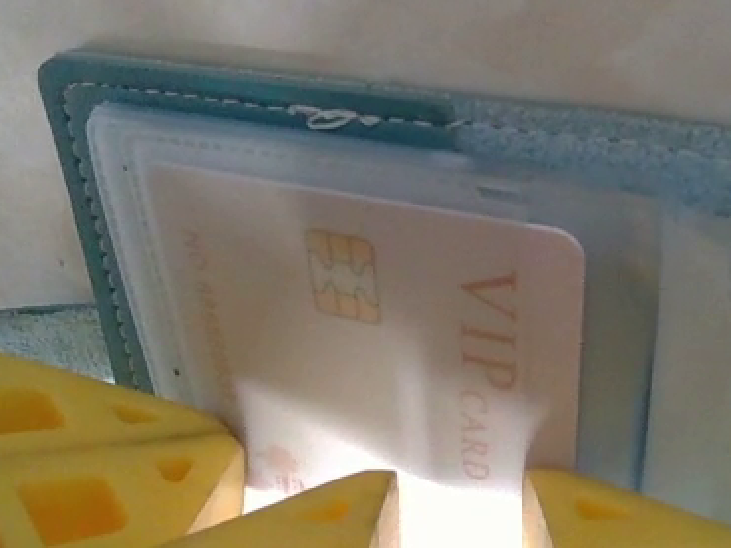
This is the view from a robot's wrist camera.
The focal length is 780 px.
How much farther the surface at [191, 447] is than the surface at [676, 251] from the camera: 3.4cm.
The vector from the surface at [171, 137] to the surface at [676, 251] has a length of 5.8cm.
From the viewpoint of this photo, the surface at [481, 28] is 7.6cm away.
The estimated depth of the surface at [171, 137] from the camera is 9.4cm.
